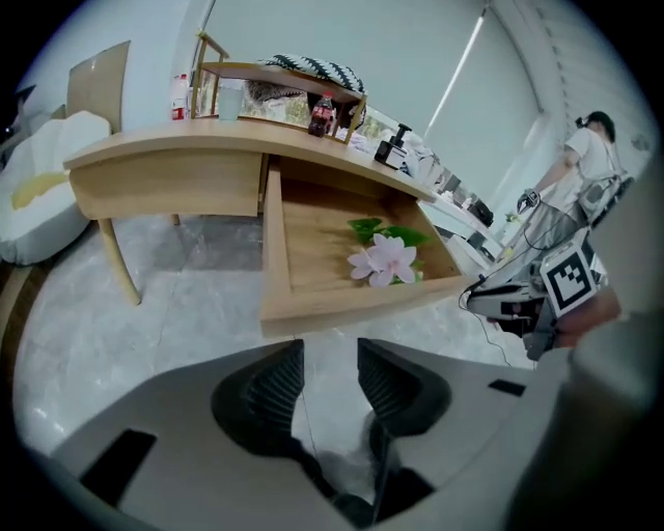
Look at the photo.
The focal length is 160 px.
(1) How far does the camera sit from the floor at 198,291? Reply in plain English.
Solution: It's about 0.418 metres away.
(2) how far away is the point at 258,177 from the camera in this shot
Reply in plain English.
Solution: Its depth is about 0.216 metres.
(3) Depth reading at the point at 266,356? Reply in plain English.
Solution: Roughly 0.066 metres from the viewpoint.
